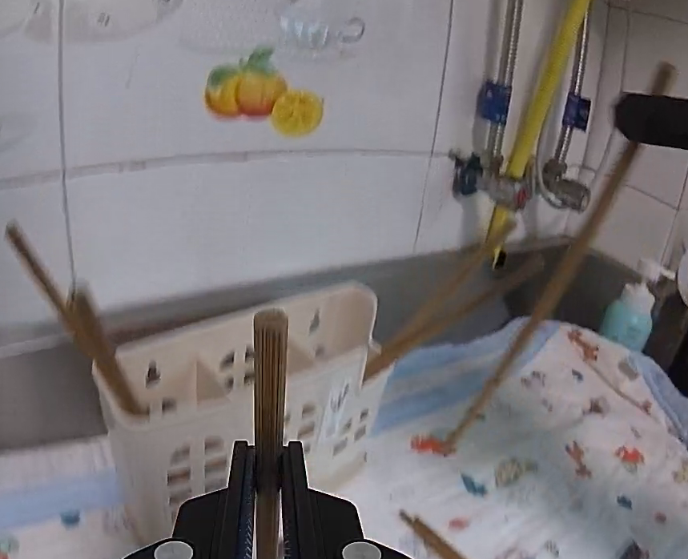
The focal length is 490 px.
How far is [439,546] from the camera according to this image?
0.322 metres

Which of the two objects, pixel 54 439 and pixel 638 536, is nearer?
pixel 54 439

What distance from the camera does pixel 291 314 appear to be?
0.331 m

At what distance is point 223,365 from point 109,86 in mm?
199

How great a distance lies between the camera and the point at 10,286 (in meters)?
0.286

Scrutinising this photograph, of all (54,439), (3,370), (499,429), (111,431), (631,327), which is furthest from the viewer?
(631,327)

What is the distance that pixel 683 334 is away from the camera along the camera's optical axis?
0.548 meters

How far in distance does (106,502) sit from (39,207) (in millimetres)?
218

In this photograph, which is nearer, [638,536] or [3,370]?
[3,370]

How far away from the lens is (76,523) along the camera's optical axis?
0.281m

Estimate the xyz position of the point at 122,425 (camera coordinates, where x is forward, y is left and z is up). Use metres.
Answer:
(0.207, 0.103, -0.068)

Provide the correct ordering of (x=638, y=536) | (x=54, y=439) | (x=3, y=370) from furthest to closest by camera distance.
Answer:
(x=638, y=536) → (x=54, y=439) → (x=3, y=370)

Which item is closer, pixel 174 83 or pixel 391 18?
pixel 174 83

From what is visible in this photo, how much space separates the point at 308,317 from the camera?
343 mm

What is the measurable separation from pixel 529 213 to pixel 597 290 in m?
0.155

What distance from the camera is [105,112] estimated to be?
0.282 meters

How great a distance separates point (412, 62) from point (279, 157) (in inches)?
6.10

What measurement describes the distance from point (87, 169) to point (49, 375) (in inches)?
5.86

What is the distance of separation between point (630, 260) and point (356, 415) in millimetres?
510

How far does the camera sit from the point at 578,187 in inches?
20.49

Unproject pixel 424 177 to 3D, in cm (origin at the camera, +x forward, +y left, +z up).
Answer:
(47.9, -8.0, 10.1)

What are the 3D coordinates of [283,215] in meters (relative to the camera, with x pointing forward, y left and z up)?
(0.403, 0.049, 0.053)

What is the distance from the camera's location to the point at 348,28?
0.360 metres
